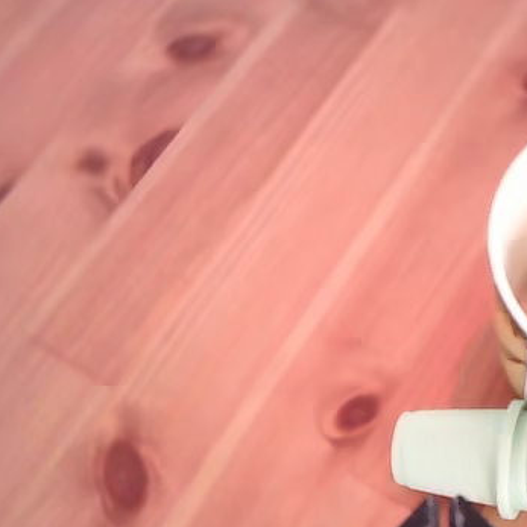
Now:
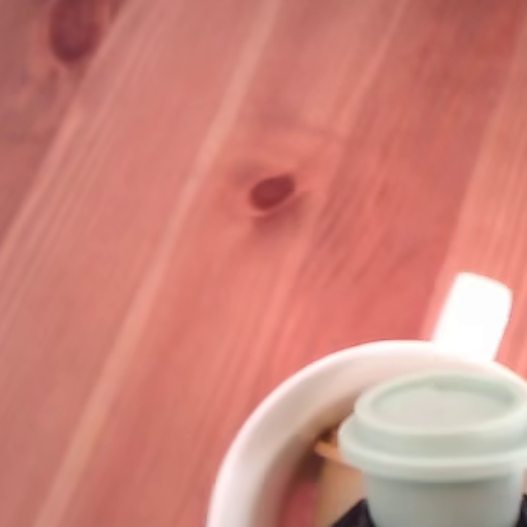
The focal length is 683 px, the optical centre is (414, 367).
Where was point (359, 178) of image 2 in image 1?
out of view
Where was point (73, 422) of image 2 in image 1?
[358, 227]
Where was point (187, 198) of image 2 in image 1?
[471, 78]
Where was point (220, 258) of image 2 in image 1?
[490, 124]
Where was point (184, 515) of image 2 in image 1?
[431, 308]
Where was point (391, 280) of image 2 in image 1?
out of view
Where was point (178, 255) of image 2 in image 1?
[457, 119]
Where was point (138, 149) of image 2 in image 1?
[439, 41]
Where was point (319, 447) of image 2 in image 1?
out of view
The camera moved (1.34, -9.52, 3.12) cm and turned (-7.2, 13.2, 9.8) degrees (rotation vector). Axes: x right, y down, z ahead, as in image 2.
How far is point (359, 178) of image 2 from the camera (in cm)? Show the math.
Match in image 1: out of view, so can't triangulate
Depth by eye ~ 24.4 cm
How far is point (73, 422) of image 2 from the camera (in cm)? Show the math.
Match in image 1: (358, 227)
Lens distortion: small
With the camera's turn undone = (358, 227) rotated by (7.2, -13.2, -9.8) degrees = (156, 152)
Shift in y = 152 - 422 = -270 px
Pixels from centre = 152 - 367 = -215 px
Depth = (focal length * move down - pixels from centre * move ahead) / shift = (683 * (-9.52) - (-215) * 3.12) / (-270) = (-6502.16 - (-670.8)) / (-270) = -5831.36 / (-270) = 21.6 cm
